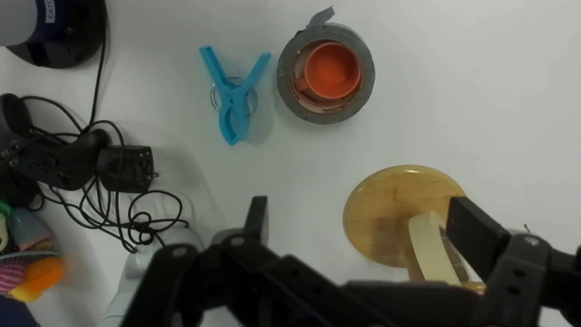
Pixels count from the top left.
Query: When swapping the grey masking tape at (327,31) and the blue clip, which object travels toward the right of the frame: the blue clip or the grey masking tape?
a) the blue clip
b) the grey masking tape
Result: a
Query: After a horizontal flip of the picture, would the grey masking tape sit further to the left or right than the blue clip?
a) left
b) right
Result: a
